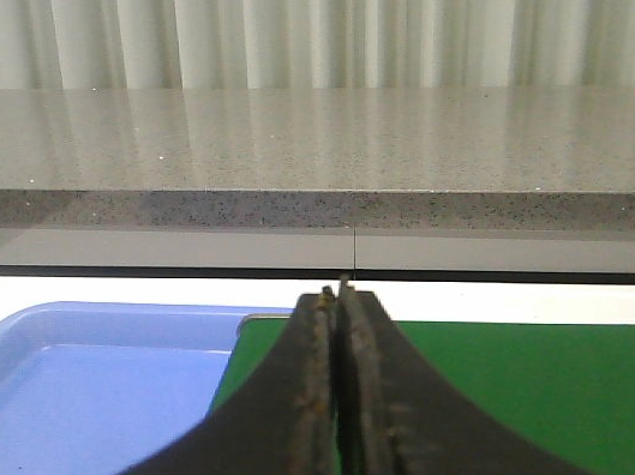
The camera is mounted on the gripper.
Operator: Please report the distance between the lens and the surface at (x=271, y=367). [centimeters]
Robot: 9.2 centimeters
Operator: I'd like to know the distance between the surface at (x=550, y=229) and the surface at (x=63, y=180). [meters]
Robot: 0.476 meters
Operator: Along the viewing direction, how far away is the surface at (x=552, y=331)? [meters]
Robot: 0.375 meters
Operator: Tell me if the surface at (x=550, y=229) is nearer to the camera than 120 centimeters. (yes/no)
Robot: Yes
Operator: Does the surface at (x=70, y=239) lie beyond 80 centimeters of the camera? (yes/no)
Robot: No
